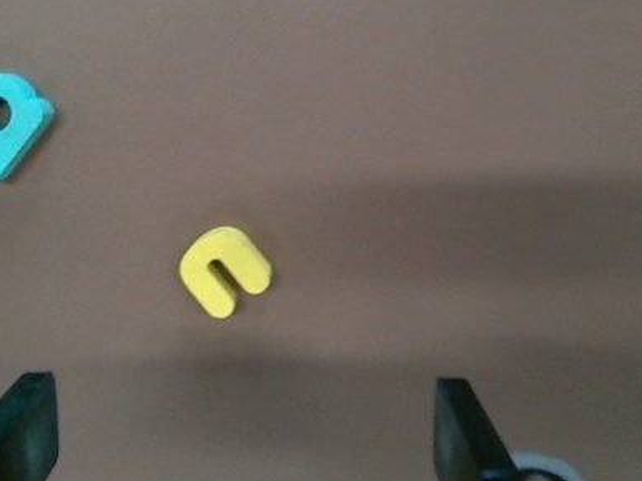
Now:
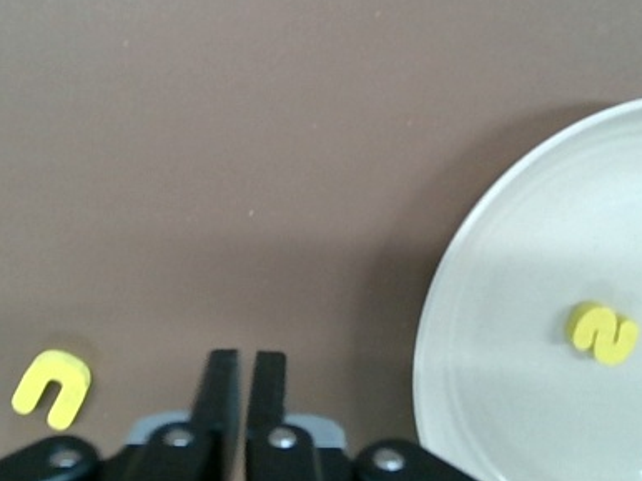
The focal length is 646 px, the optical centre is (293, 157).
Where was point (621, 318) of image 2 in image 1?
out of view
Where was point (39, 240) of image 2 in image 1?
[287, 12]
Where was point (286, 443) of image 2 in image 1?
on the gripper
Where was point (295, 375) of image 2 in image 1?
[633, 143]
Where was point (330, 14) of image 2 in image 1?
out of view
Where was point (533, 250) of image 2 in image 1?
out of view
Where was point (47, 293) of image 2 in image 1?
[305, 78]
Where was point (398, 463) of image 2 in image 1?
on the gripper
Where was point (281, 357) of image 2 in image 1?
on the gripper
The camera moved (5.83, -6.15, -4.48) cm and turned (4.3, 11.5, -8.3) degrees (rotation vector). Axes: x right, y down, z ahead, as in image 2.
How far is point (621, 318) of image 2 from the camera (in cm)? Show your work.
Match in image 1: out of view, so can't triangulate
Estimated depth ~ 24.6 cm
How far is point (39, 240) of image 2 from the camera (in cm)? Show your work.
Match in image 1: (287, 12)
Lens distortion: small
Without the rotation = (287, 12) rotated by (-4.3, -11.5, 8.3) degrees = (175, 51)
Parallax in y = 51 - 240 = -189 px
Pixels from centre = 51 - 157 = -106 px
Depth = (focal length * move down - pixels from centre * move ahead) / parallax = (646 * (-6.15) - (-106) * (-4.48)) / (-189) = (-3972.9 - 474.88) / (-189) = -4447.78 / (-189) = 23.5 cm
